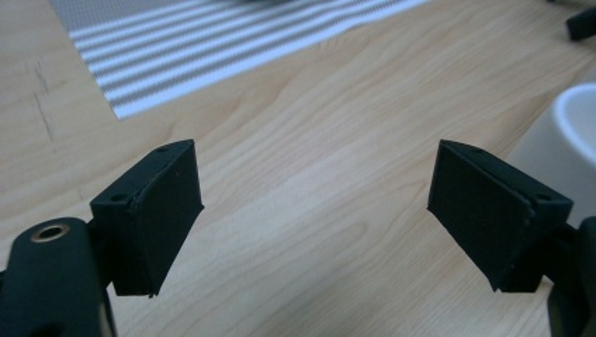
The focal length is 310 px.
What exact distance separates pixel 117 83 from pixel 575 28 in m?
0.402

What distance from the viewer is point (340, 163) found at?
0.608 ft

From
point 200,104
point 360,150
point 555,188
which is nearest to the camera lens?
point 555,188

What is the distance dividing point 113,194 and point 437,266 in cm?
14.0

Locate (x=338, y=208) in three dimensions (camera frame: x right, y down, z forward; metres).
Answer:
(0.022, 0.022, 0.165)

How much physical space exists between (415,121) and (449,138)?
0.081ft

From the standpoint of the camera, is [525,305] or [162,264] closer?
[162,264]

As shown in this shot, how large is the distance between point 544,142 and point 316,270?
106 mm

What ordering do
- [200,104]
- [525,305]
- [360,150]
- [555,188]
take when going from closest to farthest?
[555,188] < [525,305] < [360,150] < [200,104]

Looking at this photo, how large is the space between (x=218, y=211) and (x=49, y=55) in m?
0.226

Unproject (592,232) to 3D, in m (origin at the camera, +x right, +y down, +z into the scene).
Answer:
(0.060, 0.013, 0.061)

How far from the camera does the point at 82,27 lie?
0.289 m

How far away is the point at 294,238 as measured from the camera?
0.503 feet

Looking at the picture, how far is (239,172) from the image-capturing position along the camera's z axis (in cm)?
18.0

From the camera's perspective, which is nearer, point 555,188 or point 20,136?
point 555,188

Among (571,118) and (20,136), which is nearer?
(571,118)

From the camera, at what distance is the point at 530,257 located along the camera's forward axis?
0.229 feet

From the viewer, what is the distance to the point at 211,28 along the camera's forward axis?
29.1 cm

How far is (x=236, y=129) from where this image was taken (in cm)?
20.2

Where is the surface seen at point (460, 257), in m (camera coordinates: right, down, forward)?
(0.080, 0.044, 0.148)

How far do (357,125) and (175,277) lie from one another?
0.143 m

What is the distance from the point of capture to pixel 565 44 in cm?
28.5

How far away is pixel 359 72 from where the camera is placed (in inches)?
9.78
